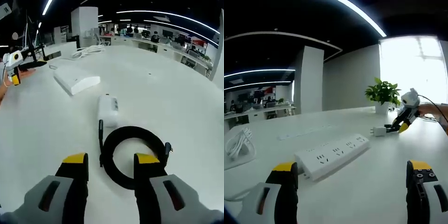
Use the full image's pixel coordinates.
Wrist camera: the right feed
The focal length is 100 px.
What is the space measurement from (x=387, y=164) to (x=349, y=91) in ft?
9.698

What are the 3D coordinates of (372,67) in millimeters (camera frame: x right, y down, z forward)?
(942, -1202, 2332)

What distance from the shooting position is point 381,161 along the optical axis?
0.648 ft

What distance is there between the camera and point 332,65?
3.544 m

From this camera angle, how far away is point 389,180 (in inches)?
5.13

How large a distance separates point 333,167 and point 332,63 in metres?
3.880

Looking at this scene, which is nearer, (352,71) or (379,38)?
(379,38)

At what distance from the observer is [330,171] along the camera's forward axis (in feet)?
0.578

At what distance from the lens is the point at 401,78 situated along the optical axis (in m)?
1.804

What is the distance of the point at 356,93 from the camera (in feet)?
9.290

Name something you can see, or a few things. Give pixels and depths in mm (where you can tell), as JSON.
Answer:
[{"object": "potted plant", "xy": [382, 93], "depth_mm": 841}, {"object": "coiled white cord", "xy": [238, 145]}, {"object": "white power strip", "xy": [333, 156], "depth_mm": 199}, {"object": "white desk", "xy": [382, 186], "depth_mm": 119}, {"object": "white charger", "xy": [379, 131], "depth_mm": 353}]

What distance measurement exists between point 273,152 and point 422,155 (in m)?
0.446

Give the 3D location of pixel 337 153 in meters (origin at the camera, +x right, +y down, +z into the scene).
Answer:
(0.002, 0.093, 0.211)

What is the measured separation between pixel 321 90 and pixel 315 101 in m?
0.405

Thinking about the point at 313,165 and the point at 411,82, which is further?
the point at 411,82

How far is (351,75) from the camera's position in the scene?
290.2 cm

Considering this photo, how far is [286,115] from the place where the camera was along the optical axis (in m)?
3.690

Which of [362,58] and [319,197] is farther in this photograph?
[362,58]
